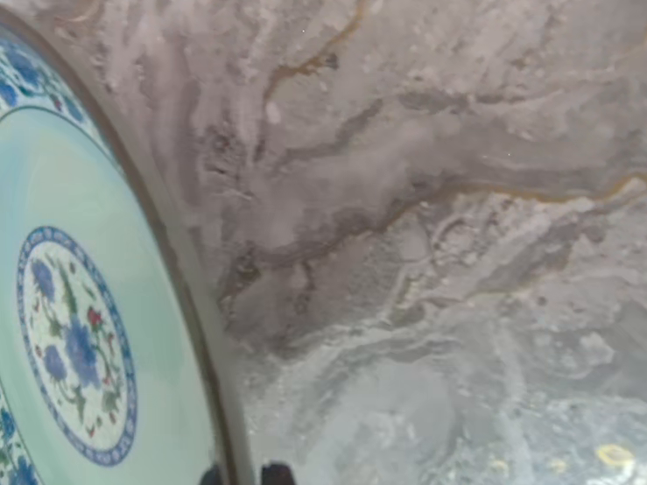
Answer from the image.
Q1. depth from camera for the blue-patterned plate at (68, 324)
Use cm. Roughly is fine. Return JSON.
A1. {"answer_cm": 13}

Q2. Distance of the spot at pixel (38, 222) from the lens? Use cm. Roughly is fine. Return JSON.
A2. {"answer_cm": 13}

Q3. Check whether the distance from the camera to the spot at pixel (452, 159) is below 30 cm. Return JSON.
A3. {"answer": true}

Q4. camera to the spot at pixel (261, 81) distance pls
Use cm. Roughly is fine. Return JSON.
A4. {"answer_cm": 15}

